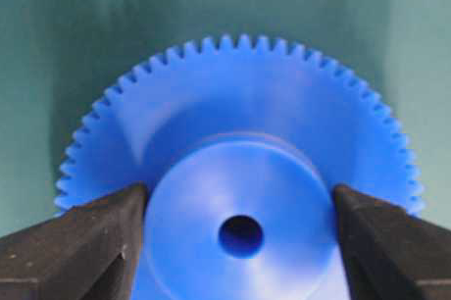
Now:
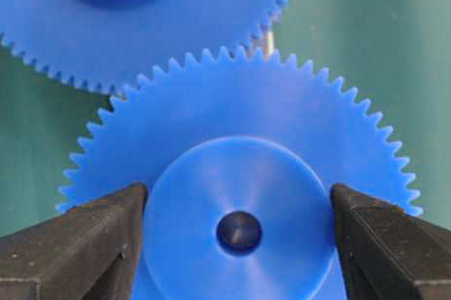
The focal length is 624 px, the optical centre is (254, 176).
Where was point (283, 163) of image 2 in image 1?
moved
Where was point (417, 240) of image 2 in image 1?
on the gripper
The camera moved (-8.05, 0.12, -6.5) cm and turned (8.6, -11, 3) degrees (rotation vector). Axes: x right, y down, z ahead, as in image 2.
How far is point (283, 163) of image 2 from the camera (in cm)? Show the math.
In image 1: it moved, so can't triangulate
Depth by eye ≈ 15.6 cm
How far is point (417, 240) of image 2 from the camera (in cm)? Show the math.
In image 1: it moves with the camera, so can't triangulate
Depth by eye ≈ 11.1 cm
